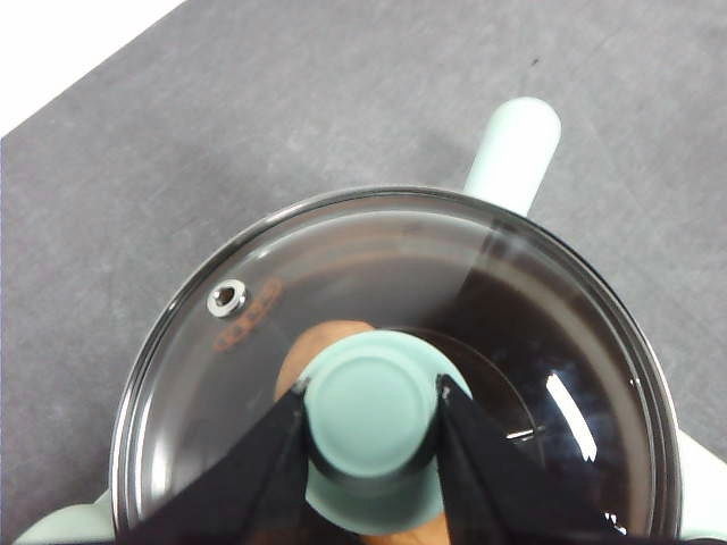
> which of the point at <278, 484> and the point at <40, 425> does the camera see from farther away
the point at <40, 425>
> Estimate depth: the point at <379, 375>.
approximately 11 cm
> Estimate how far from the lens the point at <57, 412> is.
approximately 31 cm
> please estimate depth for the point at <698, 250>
approximately 31 cm
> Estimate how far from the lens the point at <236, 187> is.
approximately 37 cm
